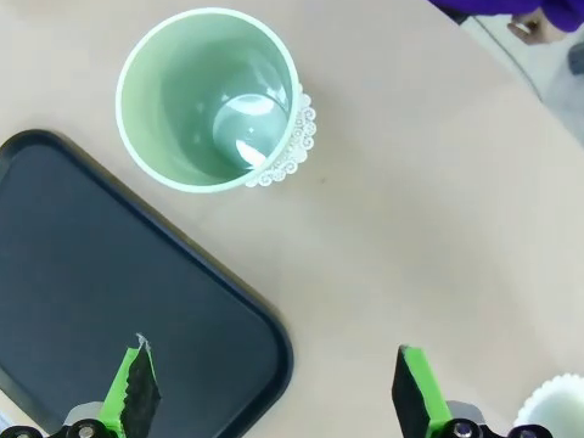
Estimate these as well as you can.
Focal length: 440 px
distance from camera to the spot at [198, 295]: 0.359m
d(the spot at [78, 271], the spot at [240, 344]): 0.159m
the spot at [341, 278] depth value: 0.352m
